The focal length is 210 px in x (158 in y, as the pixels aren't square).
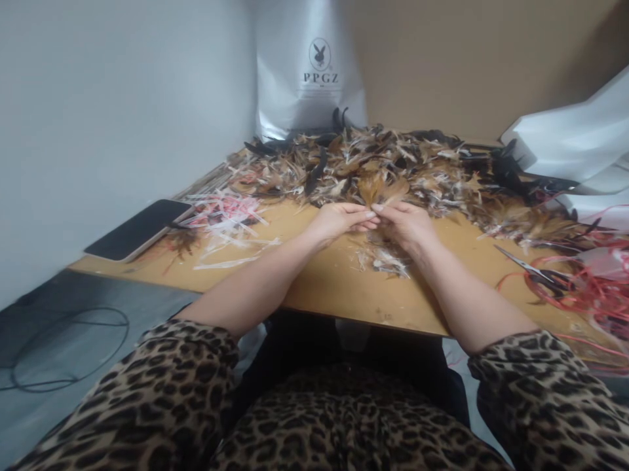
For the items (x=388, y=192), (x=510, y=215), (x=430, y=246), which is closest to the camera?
(x=430, y=246)

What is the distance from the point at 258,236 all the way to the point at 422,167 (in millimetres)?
360

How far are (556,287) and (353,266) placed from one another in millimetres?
334

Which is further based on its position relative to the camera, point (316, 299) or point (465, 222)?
point (465, 222)

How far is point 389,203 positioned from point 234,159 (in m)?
0.46

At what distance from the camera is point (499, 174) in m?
0.47

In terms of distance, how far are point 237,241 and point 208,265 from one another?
2.57 inches

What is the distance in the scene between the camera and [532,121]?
1.735ft

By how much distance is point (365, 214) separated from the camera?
313 mm

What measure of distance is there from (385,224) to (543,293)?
11.33 inches

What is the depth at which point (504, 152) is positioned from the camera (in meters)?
0.54

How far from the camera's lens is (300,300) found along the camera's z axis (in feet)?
1.03

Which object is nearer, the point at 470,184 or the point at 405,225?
the point at 405,225

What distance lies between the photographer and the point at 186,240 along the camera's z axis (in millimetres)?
387

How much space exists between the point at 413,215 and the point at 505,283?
224 mm

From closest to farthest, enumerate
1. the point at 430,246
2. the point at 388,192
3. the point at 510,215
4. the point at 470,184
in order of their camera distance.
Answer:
the point at 430,246
the point at 388,192
the point at 510,215
the point at 470,184

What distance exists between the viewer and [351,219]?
307mm

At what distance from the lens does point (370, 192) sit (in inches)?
11.87

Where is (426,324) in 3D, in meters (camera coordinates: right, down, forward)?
(0.158, 0.167, 0.272)

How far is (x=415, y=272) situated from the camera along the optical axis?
324mm

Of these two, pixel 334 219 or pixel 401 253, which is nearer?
pixel 334 219

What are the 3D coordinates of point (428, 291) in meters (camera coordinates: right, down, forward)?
(0.178, 0.117, 0.302)

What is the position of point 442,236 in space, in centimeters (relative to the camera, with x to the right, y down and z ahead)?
(26.1, 0.1, 38.7)
